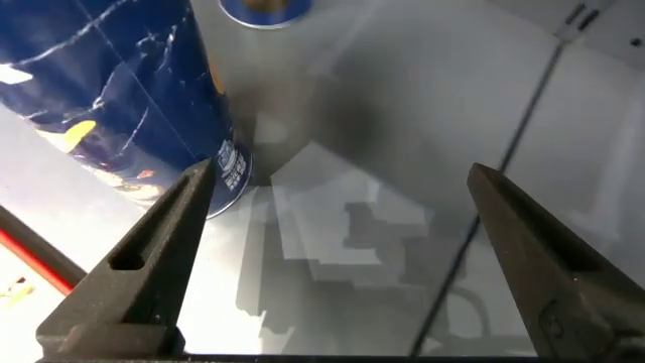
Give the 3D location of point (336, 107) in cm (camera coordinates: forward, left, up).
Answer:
(21.8, -0.9, 4.8)

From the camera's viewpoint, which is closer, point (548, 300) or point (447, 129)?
point (548, 300)

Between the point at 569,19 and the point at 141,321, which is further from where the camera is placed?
the point at 569,19

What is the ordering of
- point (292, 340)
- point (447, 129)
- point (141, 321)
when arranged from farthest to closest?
point (447, 129) → point (292, 340) → point (141, 321)

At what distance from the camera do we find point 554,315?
3.11 inches

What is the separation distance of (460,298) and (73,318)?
0.168 m

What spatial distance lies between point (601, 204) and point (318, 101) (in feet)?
0.602

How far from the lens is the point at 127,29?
77 mm

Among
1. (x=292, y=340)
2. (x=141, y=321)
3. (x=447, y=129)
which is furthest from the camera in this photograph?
(x=447, y=129)

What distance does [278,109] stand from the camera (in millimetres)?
216

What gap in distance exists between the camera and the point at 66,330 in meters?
0.063

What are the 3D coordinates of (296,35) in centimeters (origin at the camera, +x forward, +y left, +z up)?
(23.9, 1.9, 10.4)

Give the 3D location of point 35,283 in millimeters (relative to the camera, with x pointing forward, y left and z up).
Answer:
(169, 146, -53)

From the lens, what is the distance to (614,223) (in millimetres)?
196

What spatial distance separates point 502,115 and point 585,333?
0.182m

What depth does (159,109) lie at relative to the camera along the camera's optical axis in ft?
0.331

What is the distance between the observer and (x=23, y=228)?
179 mm

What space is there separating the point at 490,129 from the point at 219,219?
0.179m

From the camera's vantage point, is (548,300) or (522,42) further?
(522,42)

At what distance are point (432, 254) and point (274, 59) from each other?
163mm

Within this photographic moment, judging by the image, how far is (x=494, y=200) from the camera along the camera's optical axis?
0.106m

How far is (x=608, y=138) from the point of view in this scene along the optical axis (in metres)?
0.218

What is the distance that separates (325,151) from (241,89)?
7.1 centimetres
